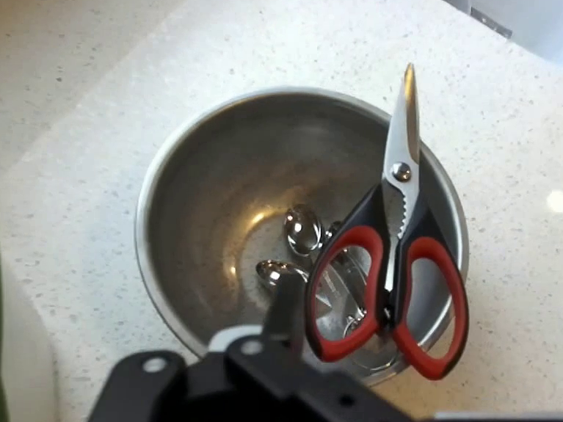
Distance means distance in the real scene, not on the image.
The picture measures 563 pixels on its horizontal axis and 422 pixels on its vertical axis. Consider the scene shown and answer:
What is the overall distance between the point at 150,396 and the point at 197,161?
10.34 inches

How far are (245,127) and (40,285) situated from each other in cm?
16.6

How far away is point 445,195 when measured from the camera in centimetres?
31.3

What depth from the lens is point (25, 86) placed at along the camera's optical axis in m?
0.43

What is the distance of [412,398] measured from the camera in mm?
356

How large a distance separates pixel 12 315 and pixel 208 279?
0.406 ft

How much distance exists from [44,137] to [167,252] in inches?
5.79

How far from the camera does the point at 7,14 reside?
1.493 feet

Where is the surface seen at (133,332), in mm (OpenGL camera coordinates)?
(-94, -79, -357)

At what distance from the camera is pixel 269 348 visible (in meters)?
0.11

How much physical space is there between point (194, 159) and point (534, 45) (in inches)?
17.68

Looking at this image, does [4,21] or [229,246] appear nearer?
[229,246]

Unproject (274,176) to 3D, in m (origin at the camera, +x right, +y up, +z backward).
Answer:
(-0.004, 0.025, -0.388)

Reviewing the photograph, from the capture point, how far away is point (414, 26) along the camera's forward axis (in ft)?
1.64

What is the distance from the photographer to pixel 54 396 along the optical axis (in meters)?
0.33

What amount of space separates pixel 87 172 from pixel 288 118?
15.0 centimetres

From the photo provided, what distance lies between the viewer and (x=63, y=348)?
0.35 meters

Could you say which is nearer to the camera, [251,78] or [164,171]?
[164,171]

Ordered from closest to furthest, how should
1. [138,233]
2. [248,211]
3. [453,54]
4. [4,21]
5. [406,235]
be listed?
1. [406,235]
2. [138,233]
3. [248,211]
4. [4,21]
5. [453,54]

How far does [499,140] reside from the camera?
0.45 meters

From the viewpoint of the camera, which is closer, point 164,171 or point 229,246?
point 164,171

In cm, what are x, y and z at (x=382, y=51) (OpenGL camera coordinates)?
(9.1, 14.3, -48.2)

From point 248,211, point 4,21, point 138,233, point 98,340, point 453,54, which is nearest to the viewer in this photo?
point 138,233
